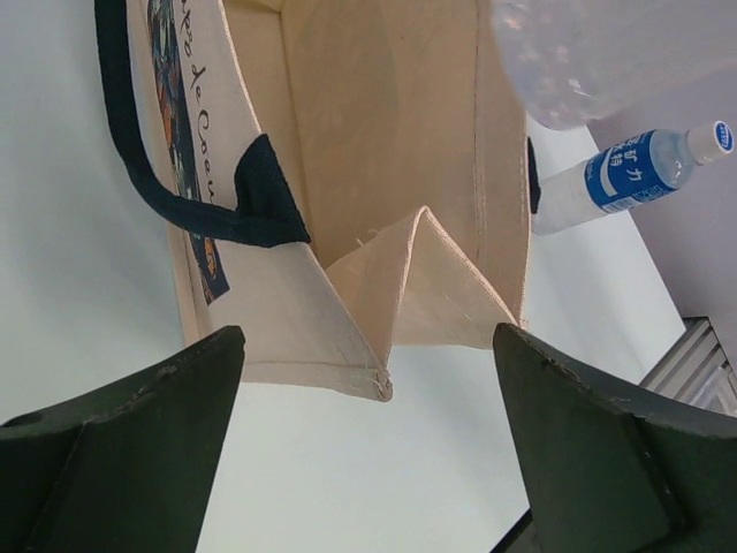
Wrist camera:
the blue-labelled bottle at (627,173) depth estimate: 16.6 inches
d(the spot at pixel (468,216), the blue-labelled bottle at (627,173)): 11.1 inches
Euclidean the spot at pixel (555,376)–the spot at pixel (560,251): 20.0 inches
